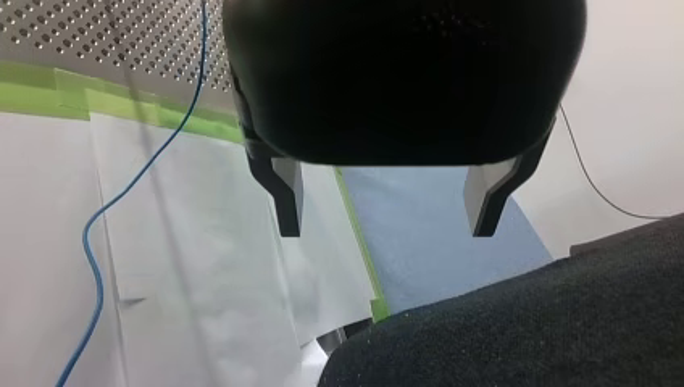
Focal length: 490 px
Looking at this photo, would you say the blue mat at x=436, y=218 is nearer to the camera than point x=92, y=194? Nope.
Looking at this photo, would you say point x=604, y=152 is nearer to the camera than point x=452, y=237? Nope.
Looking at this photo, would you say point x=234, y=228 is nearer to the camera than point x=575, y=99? Yep.
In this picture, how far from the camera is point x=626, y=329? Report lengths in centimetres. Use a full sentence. Point x=626, y=329 lies at roughly 43.5 cm from the camera.
